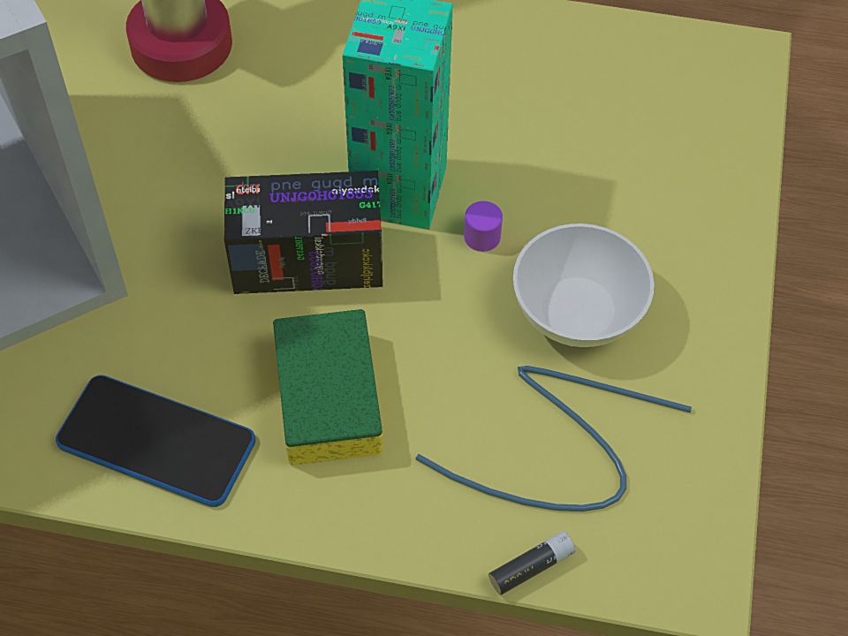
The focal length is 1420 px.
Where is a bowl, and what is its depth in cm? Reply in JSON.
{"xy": [583, 284], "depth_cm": 118.2}
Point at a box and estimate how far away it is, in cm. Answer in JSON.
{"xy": [303, 231], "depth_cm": 111.7}
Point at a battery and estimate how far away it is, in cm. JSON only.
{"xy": [532, 563], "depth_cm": 103.3}
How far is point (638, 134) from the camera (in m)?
1.276
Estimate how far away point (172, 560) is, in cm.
171.2
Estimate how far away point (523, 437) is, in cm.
110.9
